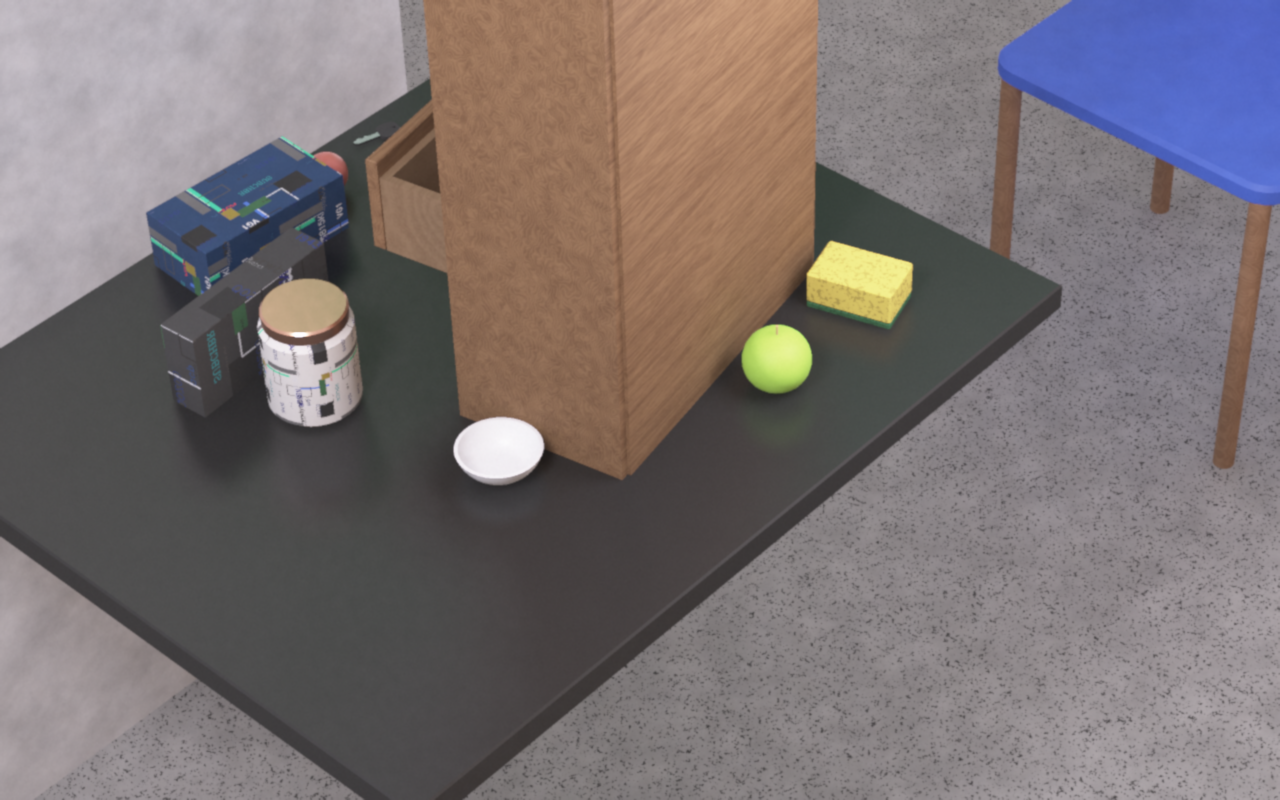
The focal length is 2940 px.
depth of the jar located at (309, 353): 2.59 metres
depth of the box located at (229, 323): 2.64 metres
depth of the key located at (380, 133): 2.98 metres
